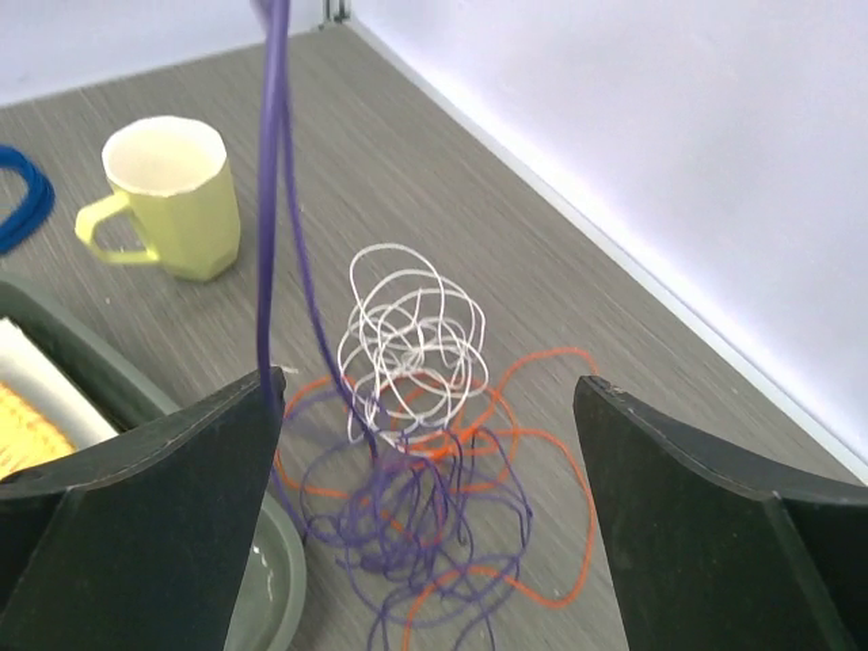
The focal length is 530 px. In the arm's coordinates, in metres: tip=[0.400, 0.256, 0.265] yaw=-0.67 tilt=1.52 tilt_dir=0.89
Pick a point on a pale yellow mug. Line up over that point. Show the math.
Pale yellow mug: pixel (167, 162)
Spot straight below the gripper: (375, 576)
Offset right in the picture: about -0.189 m
Offset up in the picture: about 0.277 m
Picture right, in the arm's axes = (cos(yaw), sin(yaw)) = (cos(-0.67), sin(-0.67)) = (0.784, -0.621)
Picture up, in the arm's axes = (-sin(yaw), cos(yaw)) = (0.621, 0.784)
Move = offset right * picture right + offset up * picture up = -0.189 * (0.784, -0.621) + 0.277 * (0.621, 0.784) = (0.024, 0.335) m
Target = tip + move = (0.400, 0.256) + (0.024, 0.335) = (0.424, 0.591) m
Distance to move = sqrt(0.024^2 + 0.335^2) = 0.336 m
Already lined up (within 0.02 m)? 0.336 >= 0.02, so no
